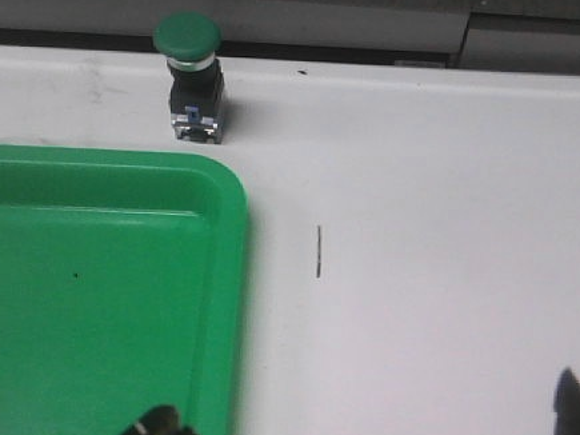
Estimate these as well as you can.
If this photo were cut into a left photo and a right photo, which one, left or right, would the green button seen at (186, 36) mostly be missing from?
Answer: Right.
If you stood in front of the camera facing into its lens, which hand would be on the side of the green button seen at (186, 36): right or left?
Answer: Right.
